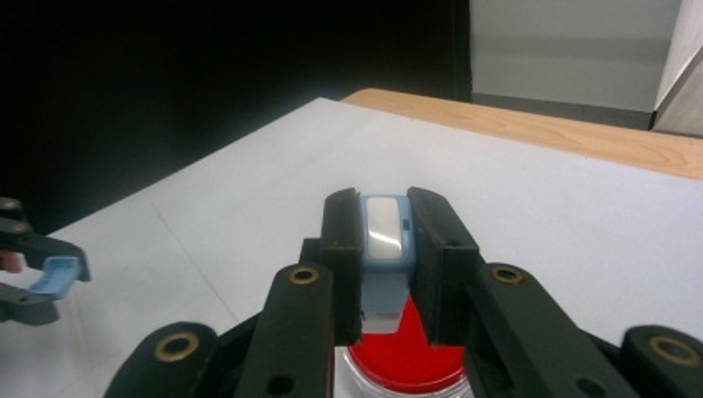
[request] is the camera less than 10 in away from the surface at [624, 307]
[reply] Yes.
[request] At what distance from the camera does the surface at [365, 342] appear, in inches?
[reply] 7.4 in.
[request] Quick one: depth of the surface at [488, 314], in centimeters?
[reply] 6.5 cm.
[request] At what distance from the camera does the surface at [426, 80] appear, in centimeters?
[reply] 111.1 cm.
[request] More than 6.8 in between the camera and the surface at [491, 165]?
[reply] Yes.
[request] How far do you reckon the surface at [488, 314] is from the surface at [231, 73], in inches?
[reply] 23.2 in.
